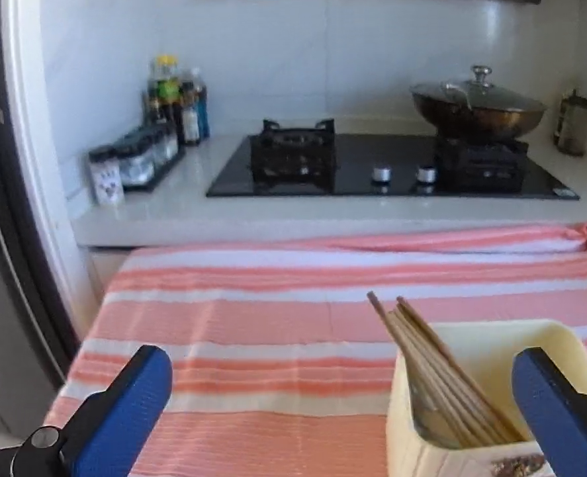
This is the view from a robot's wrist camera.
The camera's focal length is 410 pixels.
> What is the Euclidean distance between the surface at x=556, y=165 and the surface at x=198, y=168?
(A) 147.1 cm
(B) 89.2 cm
B
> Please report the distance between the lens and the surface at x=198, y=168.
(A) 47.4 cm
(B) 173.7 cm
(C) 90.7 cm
C
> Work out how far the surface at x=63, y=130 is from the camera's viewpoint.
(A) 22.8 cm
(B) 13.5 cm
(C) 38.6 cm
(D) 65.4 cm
D
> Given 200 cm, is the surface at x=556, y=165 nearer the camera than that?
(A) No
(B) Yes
B
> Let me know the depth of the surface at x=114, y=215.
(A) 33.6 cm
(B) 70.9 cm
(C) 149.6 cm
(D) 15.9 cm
B
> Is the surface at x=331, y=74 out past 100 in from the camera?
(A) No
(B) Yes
A
